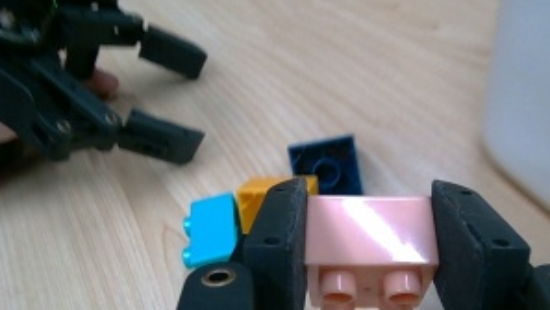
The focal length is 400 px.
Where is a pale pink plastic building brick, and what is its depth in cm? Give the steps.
Pixel: (371, 247)
Opposite edges: (372, 197), (372, 307)
Apparent size = 307 - 197 = 110 px
Real size ≈ 2.9 cm
Distance = focal length × real size / apparent size = 400 × 2.9 / 110 = 10.5 cm
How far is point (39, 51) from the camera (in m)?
0.195
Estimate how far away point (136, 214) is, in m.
0.217
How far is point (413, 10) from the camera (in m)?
0.299
